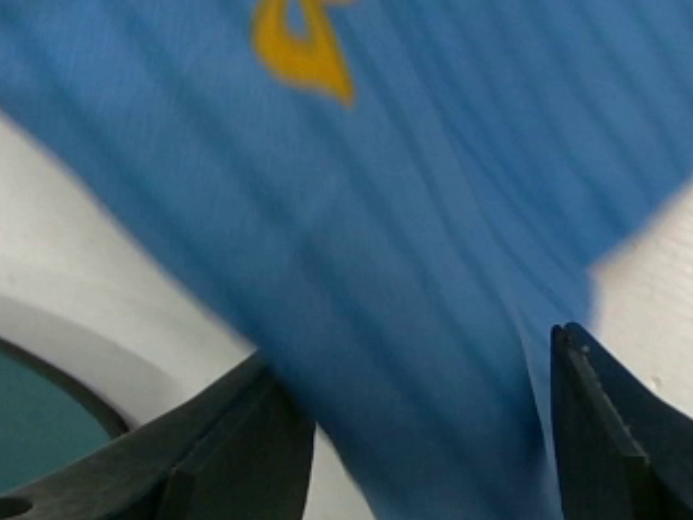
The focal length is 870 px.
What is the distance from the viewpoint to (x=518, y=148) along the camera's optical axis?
8.63 inches

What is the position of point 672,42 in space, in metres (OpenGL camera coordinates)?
(0.087, 0.058, -0.222)

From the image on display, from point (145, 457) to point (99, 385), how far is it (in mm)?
209

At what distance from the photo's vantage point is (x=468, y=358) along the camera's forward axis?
135 millimetres

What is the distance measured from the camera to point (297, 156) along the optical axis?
0.390 ft

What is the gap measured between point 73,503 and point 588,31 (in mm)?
184

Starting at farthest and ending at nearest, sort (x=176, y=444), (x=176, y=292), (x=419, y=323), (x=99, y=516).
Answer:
(x=176, y=292), (x=419, y=323), (x=176, y=444), (x=99, y=516)

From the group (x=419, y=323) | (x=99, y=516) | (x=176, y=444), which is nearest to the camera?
(x=99, y=516)

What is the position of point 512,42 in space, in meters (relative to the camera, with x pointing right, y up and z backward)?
(0.042, 0.055, -0.216)

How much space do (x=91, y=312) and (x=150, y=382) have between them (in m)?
0.033

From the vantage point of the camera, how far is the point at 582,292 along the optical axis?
0.235 metres

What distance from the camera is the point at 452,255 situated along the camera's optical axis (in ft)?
0.438

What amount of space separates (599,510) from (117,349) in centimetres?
22.2

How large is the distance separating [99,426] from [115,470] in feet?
0.602

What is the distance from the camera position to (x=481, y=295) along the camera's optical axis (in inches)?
5.38

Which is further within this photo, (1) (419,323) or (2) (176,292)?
(2) (176,292)

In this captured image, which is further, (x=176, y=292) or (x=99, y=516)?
(x=176, y=292)

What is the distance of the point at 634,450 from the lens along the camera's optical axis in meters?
0.087

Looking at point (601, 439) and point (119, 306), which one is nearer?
point (601, 439)

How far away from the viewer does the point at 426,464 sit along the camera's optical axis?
13.8 cm

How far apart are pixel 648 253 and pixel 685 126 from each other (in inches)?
1.47

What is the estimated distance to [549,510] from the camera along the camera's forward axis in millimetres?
150

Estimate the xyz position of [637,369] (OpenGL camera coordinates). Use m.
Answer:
(0.081, -0.031, -0.234)
